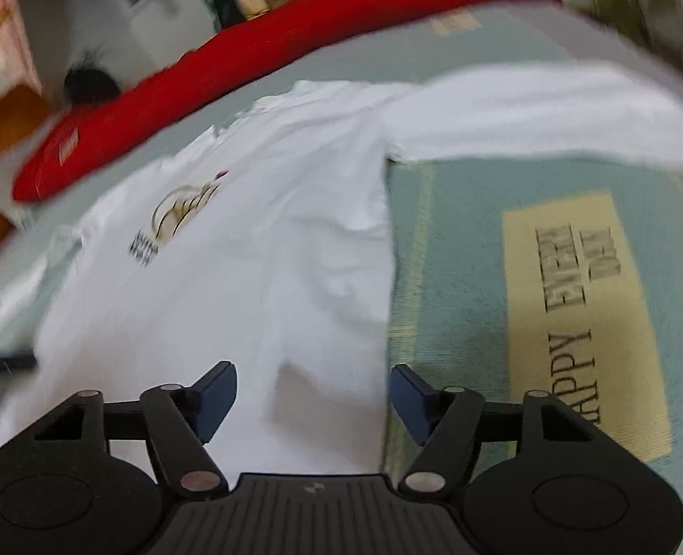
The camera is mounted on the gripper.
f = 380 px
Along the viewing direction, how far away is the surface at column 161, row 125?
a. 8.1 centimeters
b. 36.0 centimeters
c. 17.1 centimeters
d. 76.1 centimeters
d
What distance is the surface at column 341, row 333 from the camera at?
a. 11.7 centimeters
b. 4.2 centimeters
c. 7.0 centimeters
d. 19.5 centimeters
d
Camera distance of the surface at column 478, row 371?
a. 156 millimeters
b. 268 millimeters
a
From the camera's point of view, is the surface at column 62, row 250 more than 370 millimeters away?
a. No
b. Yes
b
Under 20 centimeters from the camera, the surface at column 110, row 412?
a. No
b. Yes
b
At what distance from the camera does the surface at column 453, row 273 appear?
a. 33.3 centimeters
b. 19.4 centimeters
b
